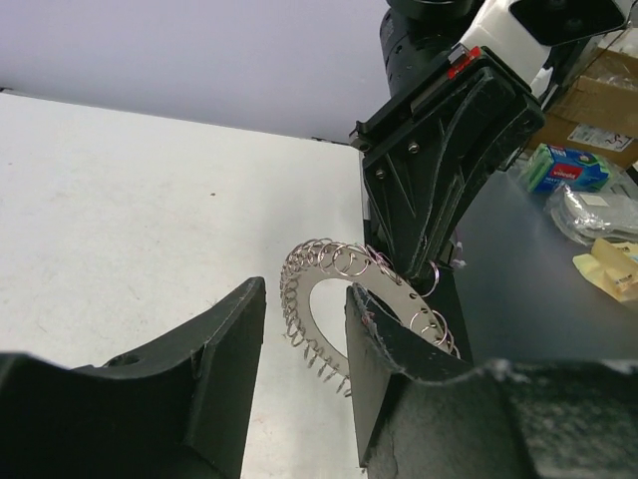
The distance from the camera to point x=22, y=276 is 47.0 cm.
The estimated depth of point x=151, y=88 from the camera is 73.5 cm.
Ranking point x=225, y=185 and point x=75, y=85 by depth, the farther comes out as point x=75, y=85.
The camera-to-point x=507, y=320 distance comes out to 54.6 cm.
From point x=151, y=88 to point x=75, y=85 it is 14.5 cm.
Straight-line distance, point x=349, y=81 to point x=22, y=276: 59.1 cm.
